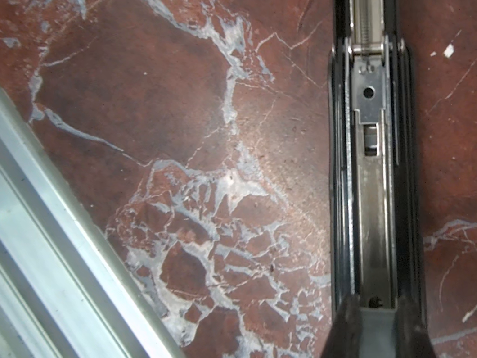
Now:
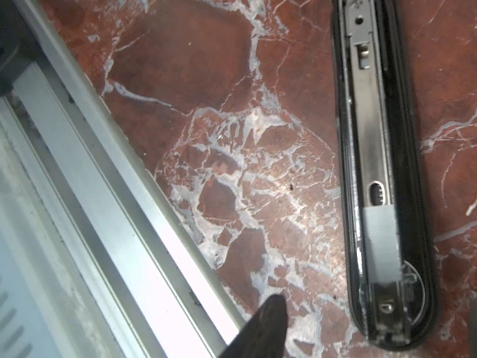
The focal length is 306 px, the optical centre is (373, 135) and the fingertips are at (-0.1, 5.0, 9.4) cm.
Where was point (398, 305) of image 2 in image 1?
out of view
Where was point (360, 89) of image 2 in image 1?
[364, 182]
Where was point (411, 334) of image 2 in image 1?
out of view
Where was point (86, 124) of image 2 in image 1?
[9, 156]
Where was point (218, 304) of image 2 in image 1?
out of view
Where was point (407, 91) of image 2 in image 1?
[415, 182]
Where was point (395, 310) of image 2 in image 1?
out of view
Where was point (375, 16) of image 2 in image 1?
[390, 91]
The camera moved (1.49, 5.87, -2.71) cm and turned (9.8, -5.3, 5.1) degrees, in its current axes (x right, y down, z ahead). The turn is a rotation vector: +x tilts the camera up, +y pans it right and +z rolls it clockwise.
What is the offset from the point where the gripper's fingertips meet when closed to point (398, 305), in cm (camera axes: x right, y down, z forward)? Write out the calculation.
Same point in image 1: out of view, so can't triangulate
Depth by eye: about 11.5 cm
Right of the camera: about 0.9 cm
Down from the camera: about 6.0 cm
From the fingertips = (right, down, depth) - fingertips = (0.9, 6.0, 11.5) - (-0.1, 5.0, 9.4) = (1.0, 1.0, 2.1) cm
Is that point where the fingertips would close? maybe
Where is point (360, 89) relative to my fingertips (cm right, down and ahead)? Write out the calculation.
Same point in image 1: (364, 182)
Lens distortion: small
With the camera's turn undone = (364, 182) rotated by (-9.8, 5.3, -5.1) degrees = (399, 237)
Parallax in y = 237 - 89 = 148 px
Pixels from centre = 237 - 135 = 102 px
Depth = (focal length * move down - pixels from centre * move ahead) / parallax = (306 * 5.87 - 102 * (-2.71)) / 148 = (1796.22 - (-276.42)) / 148 = 2072.64 / 148 = 14.0 cm
Right of the camera = (x - centre x) * depth / focal length = (360 - 373) * 14.0 / 306 = -0.6 cm
Down from the camera = (y - centre y) * depth / focal length = (89 - 135) * 14.0 / 306 = -2.1 cm
From the fingertips = (right, down, depth) - fingertips = (-0.6, -2.1, 14.0) - (-0.1, 5.0, 9.4) = (-0.5, -7.1, 4.6) cm
Is that point where the fingertips would close? no
